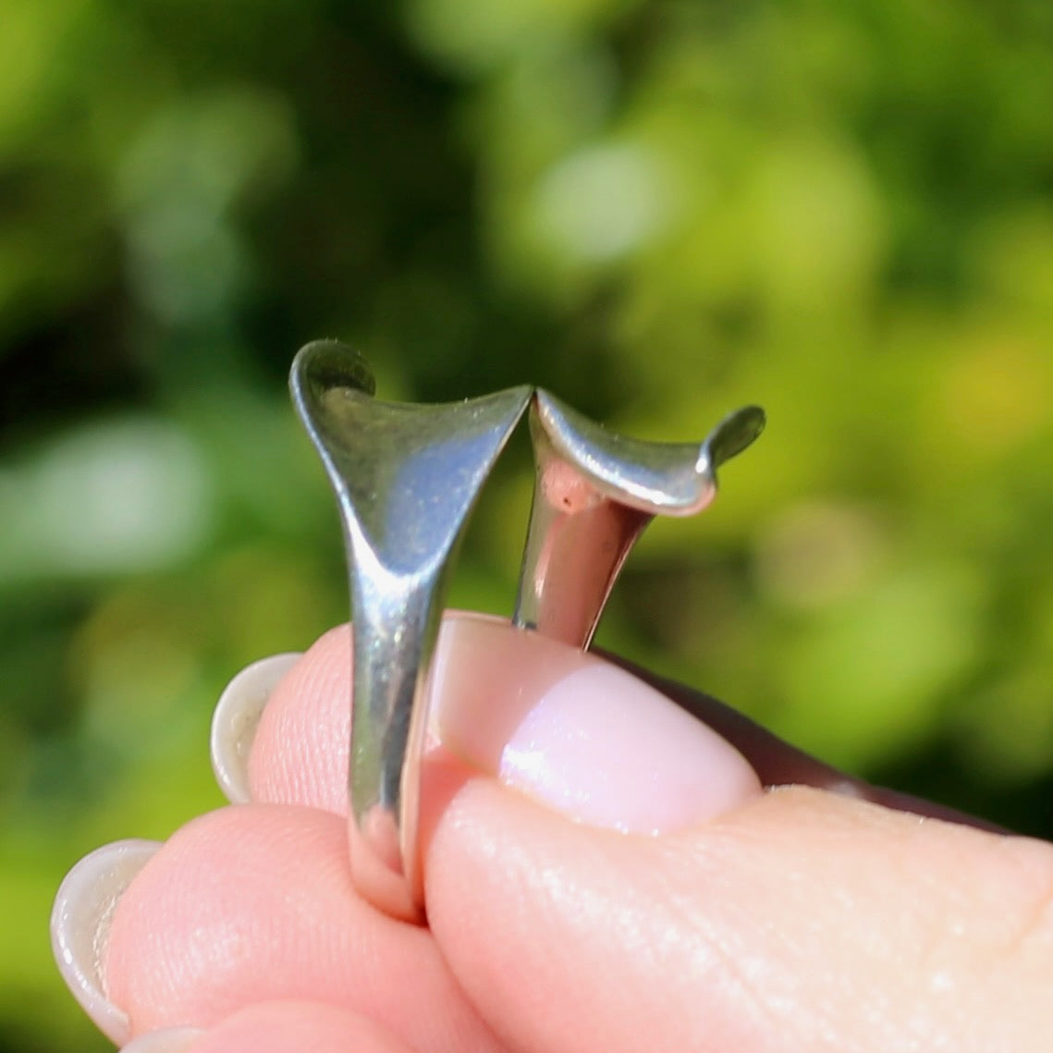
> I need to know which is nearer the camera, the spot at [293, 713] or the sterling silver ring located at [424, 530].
The sterling silver ring located at [424, 530].
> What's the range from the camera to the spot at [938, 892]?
~9.3 cm.
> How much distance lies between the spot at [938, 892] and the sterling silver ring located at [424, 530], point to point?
~2.7 cm.
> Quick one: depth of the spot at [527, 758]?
~9.7 cm.
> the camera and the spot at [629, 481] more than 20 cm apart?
Nope.
